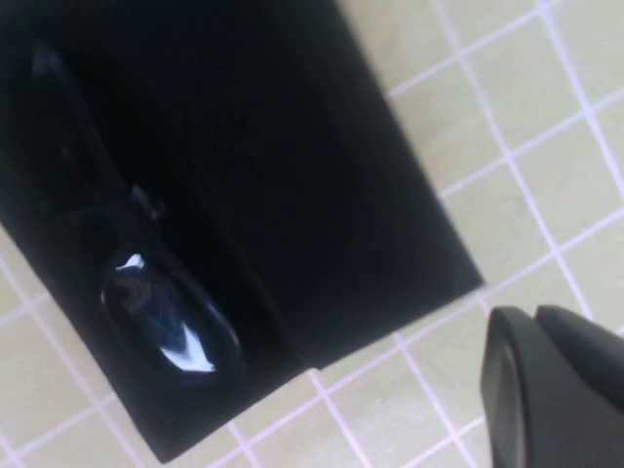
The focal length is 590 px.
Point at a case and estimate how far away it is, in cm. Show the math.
Pixel: (322, 215)
Edges: (28, 262), (370, 70)
Size in pixels = √((370 − 28)² + (262 − 70)²) = 392 px
Physical size ≈ 12.7 cm
Depth = focal length × physical size / size in pixels = 590 × 12.7 / 392 = 19.1 cm
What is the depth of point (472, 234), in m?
0.27
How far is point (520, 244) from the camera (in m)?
0.27
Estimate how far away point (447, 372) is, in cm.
26.9
